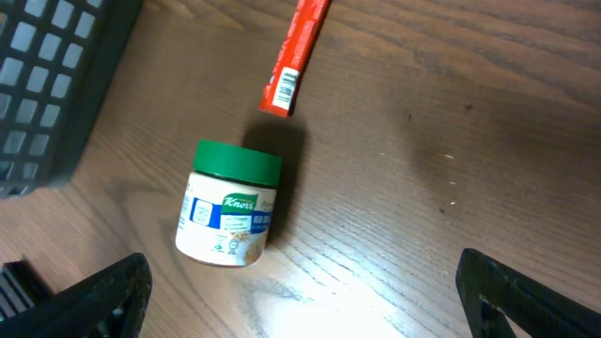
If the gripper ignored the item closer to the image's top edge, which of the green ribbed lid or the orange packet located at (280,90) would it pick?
the green ribbed lid
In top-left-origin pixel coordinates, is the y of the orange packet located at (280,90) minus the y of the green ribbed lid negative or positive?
negative
